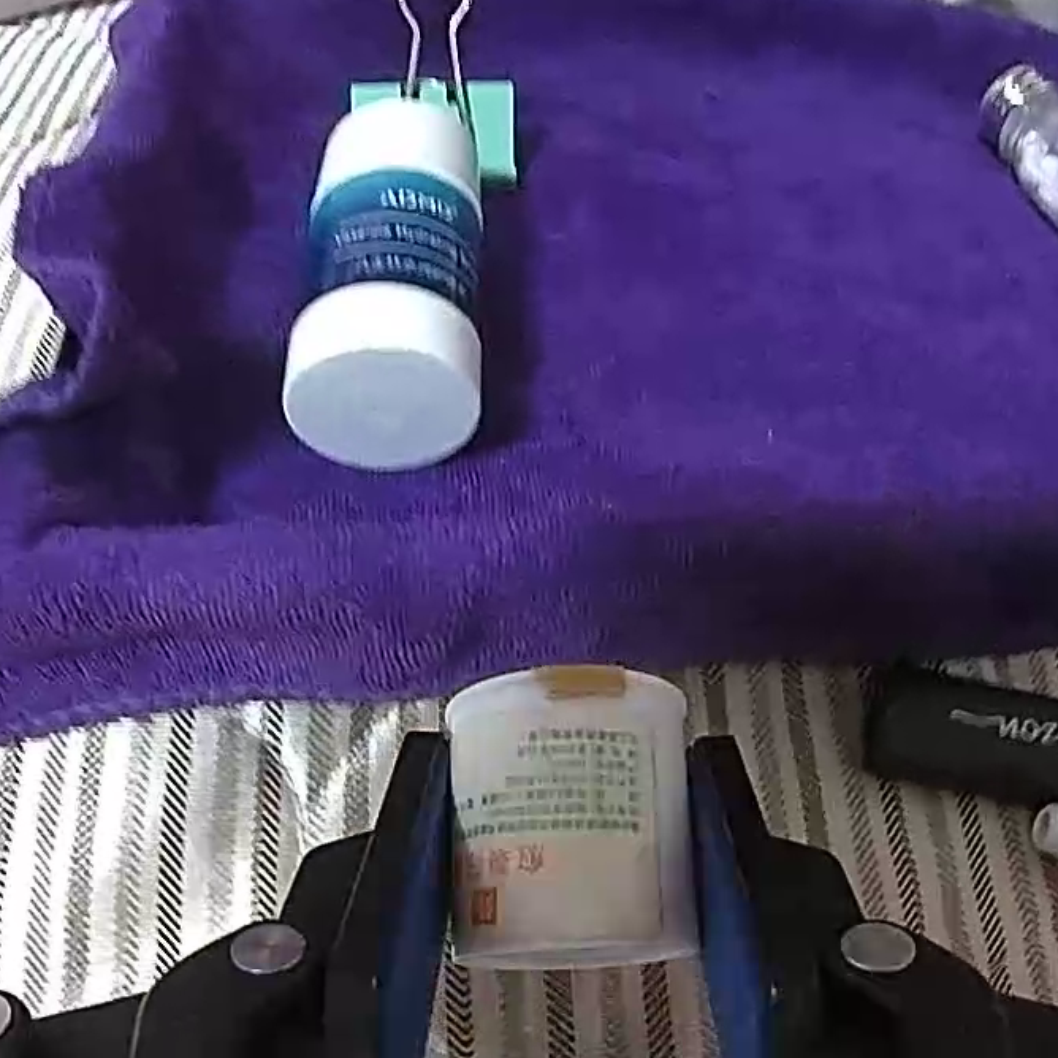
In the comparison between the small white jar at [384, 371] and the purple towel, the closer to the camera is the small white jar.
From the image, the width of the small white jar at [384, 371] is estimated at 30 mm.
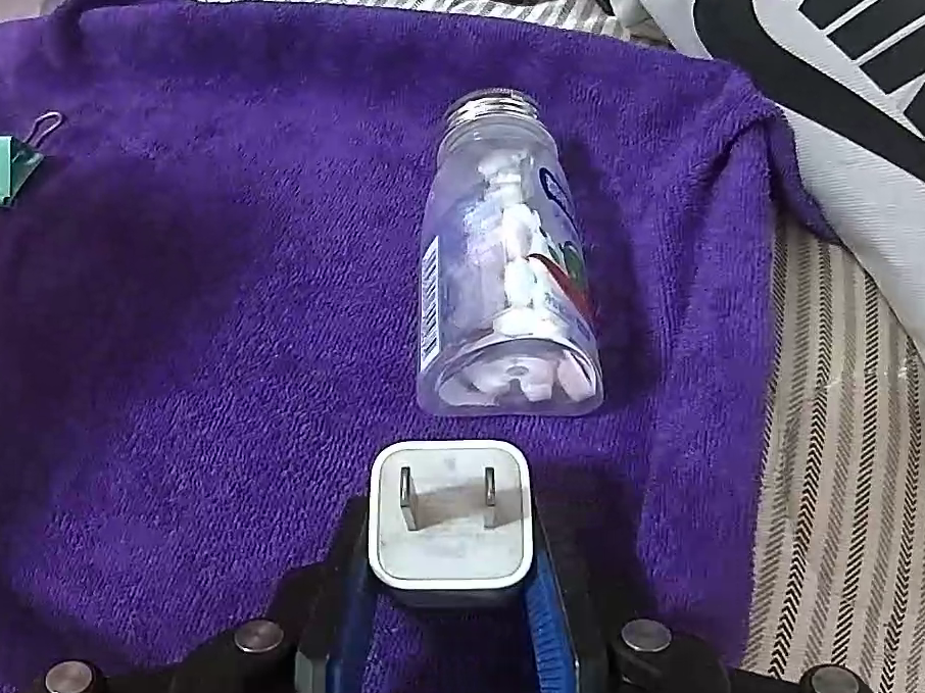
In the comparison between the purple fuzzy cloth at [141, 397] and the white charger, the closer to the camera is the white charger.
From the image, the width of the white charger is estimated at 28 mm.
